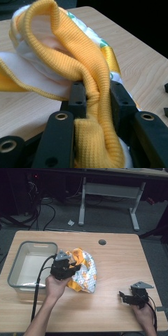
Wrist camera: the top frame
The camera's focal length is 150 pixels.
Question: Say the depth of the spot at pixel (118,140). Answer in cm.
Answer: The spot at pixel (118,140) sits about 8.0 cm away.

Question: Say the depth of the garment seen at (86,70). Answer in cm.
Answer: The garment seen at (86,70) sits about 10.6 cm away.

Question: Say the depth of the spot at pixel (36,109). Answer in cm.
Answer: The spot at pixel (36,109) sits about 25.5 cm away.

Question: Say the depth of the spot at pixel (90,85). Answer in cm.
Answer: The spot at pixel (90,85) sits about 10.1 cm away.

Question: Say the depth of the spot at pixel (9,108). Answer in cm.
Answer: The spot at pixel (9,108) sits about 24.4 cm away.

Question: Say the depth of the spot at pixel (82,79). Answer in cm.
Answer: The spot at pixel (82,79) sits about 11.1 cm away.

